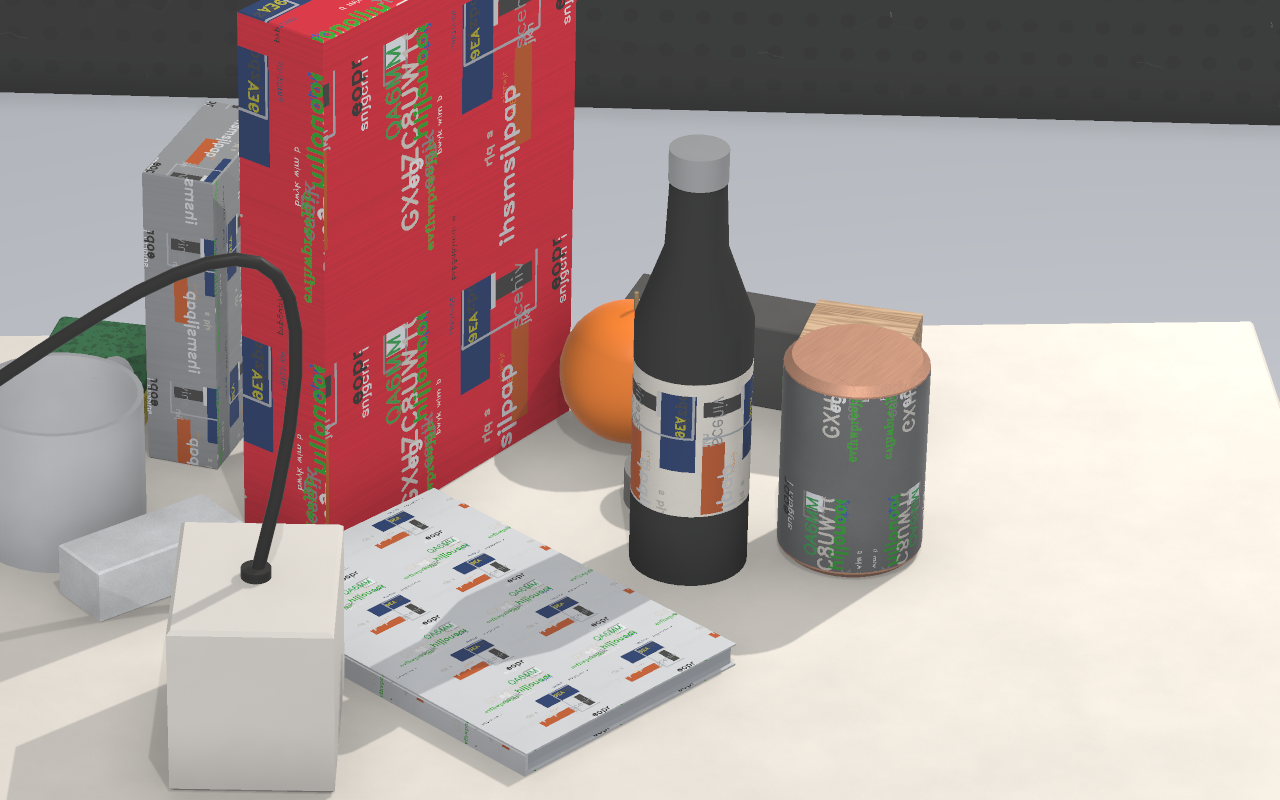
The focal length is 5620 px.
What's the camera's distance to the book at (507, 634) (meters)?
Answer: 2.8
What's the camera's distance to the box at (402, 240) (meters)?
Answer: 2.8
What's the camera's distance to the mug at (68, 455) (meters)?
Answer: 2.8
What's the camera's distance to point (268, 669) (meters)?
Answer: 2.6
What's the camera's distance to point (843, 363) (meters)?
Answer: 2.8
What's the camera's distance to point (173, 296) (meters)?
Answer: 2.9
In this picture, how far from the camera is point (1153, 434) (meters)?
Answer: 3.0
